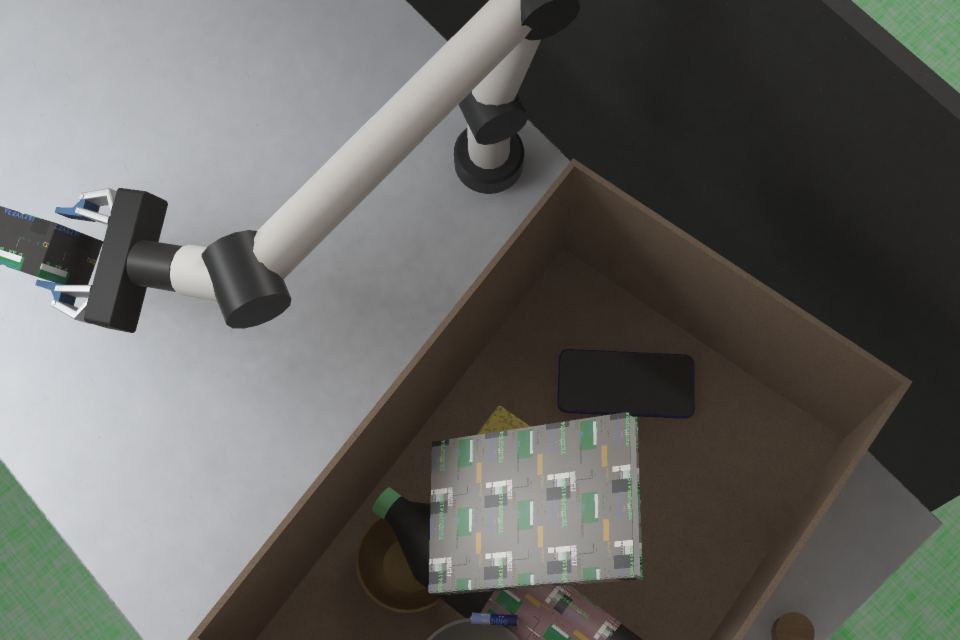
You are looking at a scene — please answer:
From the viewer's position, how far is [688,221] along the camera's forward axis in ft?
5.62

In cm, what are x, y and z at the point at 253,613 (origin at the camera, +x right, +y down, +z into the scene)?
(-22.7, 29.4, 128.2)

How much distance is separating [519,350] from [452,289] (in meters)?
0.11

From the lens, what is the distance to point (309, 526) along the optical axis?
126.3 centimetres

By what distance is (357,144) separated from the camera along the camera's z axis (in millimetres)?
1197

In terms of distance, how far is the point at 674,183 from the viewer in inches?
65.59

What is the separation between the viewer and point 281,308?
1204 mm

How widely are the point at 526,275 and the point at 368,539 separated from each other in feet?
1.11

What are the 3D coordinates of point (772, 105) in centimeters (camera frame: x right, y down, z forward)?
(30.8, -22.6, 134.4)

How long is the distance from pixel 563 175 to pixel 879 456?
71.0cm

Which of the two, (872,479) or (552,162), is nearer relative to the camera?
(872,479)

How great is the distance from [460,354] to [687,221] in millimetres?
479

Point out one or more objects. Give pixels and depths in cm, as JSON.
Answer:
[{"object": "book", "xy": [536, 507], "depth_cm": 119.2}, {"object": "phone", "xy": [626, 383], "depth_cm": 144.7}]

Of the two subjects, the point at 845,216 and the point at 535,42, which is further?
the point at 845,216

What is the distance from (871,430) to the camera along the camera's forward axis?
1214 mm

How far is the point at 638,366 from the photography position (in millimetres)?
1453

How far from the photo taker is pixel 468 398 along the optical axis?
145.0 cm

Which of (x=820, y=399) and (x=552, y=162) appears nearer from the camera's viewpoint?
(x=820, y=399)
